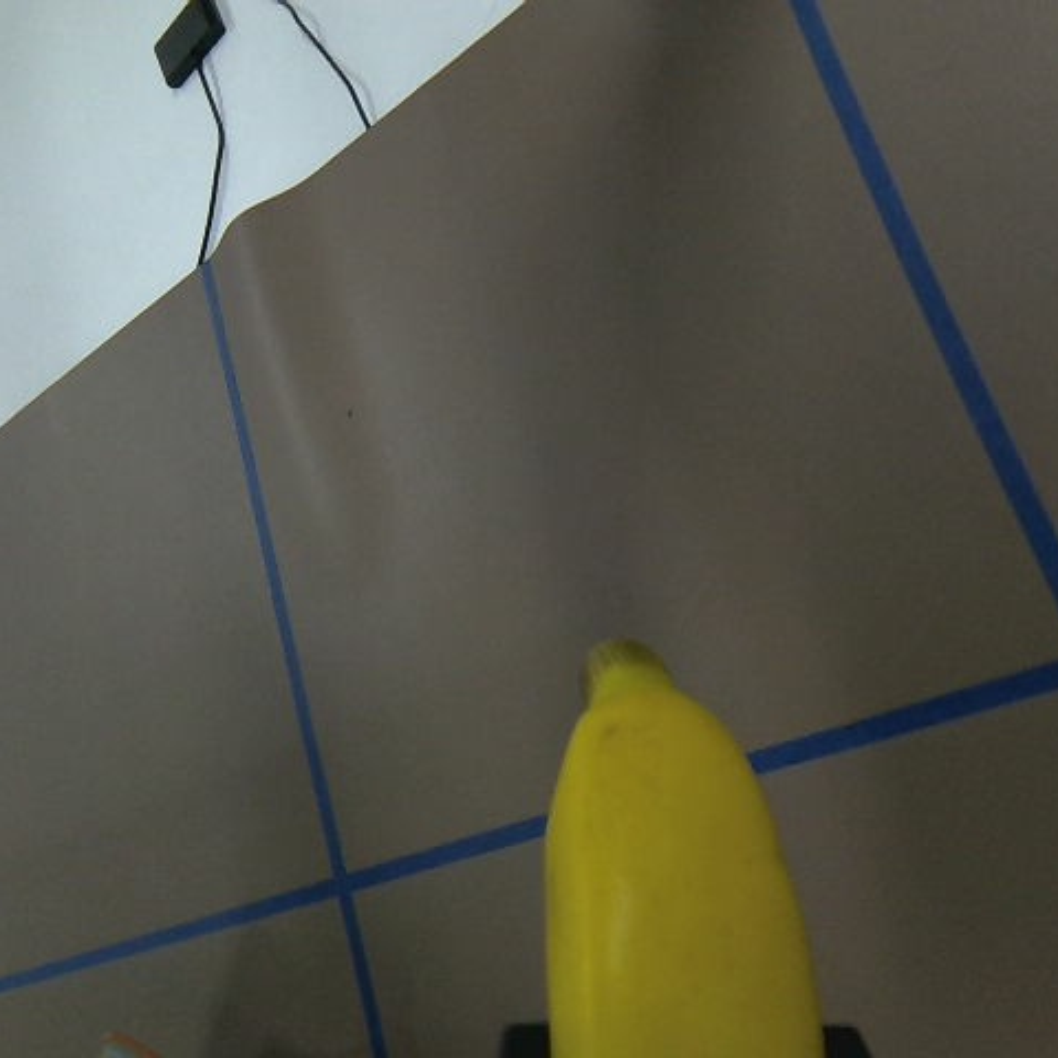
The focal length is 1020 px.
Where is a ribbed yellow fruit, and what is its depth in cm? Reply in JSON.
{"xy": [677, 946], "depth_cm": 12.1}
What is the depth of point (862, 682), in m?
0.409
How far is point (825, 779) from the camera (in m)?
0.415
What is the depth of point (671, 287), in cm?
46.9
